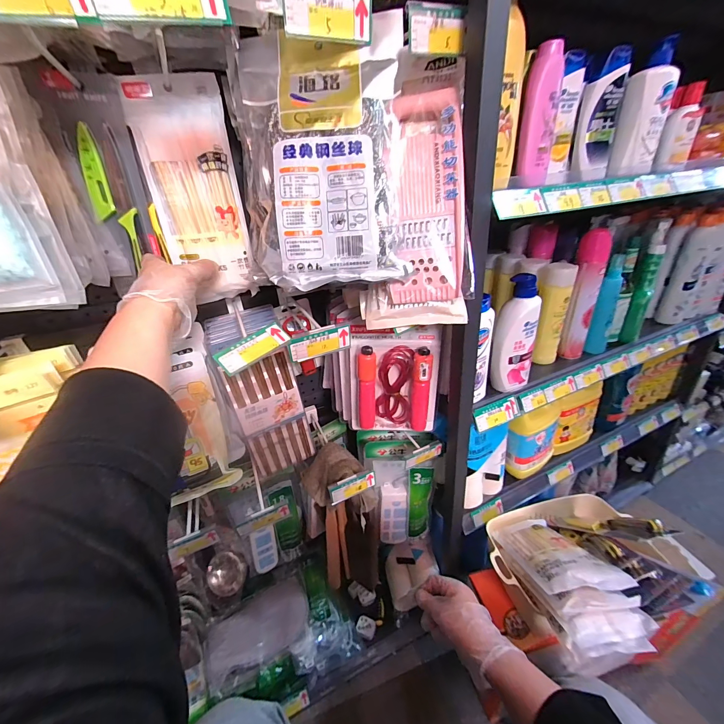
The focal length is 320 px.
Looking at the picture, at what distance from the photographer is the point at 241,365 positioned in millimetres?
376

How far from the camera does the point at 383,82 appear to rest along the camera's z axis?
0.333 m

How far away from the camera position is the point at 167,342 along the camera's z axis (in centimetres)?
31.9

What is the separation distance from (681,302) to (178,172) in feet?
3.633

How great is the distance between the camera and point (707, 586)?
0.494m

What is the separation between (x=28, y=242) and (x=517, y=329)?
0.637m

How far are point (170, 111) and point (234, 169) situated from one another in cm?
8.9

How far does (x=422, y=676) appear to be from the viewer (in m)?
0.769

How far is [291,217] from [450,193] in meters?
0.206

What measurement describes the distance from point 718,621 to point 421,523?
0.824m

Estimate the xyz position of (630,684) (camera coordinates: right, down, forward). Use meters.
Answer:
(0.638, 0.766, 0.755)

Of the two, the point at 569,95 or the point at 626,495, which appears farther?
the point at 626,495

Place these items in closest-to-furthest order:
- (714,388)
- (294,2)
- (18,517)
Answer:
(18,517)
(294,2)
(714,388)

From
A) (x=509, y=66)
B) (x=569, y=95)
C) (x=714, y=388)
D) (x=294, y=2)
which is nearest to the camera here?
(x=294, y=2)

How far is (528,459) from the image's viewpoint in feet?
2.473

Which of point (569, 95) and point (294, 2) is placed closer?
point (294, 2)

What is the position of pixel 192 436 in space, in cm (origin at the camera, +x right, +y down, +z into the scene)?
(-25.3, 11.1, 47.6)

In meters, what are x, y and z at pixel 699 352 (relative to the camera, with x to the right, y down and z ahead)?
(1.035, -0.030, 0.975)

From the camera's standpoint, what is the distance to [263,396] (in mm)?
544

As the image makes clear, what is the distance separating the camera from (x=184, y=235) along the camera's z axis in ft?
1.479

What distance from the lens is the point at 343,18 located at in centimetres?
31.4

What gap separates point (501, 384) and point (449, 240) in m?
0.318

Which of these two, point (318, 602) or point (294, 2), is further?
point (318, 602)
